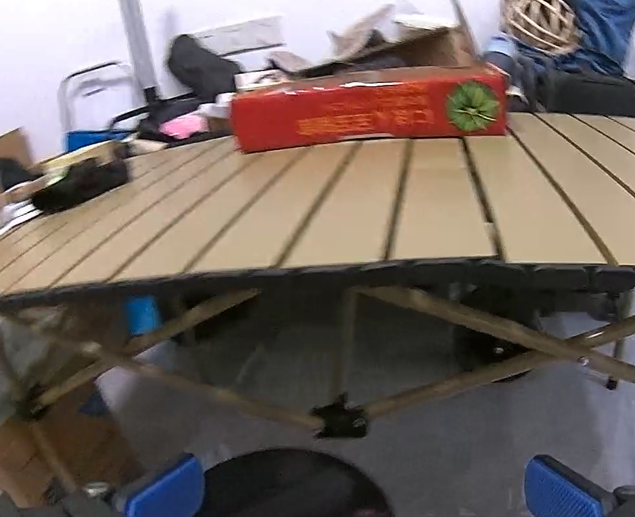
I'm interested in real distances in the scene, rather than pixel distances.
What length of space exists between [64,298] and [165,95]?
1.194 m

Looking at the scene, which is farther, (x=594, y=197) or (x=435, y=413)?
(x=435, y=413)

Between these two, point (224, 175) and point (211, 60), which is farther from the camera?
point (211, 60)

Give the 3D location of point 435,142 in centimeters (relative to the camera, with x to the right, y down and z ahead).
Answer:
(12.6, -13.1, 52.6)

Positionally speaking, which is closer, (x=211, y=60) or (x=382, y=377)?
(x=382, y=377)

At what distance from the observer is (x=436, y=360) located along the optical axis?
0.967 metres

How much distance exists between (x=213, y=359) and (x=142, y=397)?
18.9 cm

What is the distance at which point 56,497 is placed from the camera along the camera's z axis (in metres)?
0.572

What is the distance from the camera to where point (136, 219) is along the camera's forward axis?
1.426 ft

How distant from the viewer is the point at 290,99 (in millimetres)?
572

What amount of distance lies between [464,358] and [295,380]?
0.346 meters

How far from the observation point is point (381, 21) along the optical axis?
944 mm

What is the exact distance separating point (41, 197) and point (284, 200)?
0.360m

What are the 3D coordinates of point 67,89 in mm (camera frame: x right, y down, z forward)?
(-839, -593, 1442)

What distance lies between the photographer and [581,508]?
8.5 cm

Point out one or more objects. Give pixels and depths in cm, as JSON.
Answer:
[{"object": "bin", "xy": [292, 500], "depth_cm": 47.5}]

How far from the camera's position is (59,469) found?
1.832ft

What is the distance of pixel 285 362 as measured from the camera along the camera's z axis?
3.446 feet
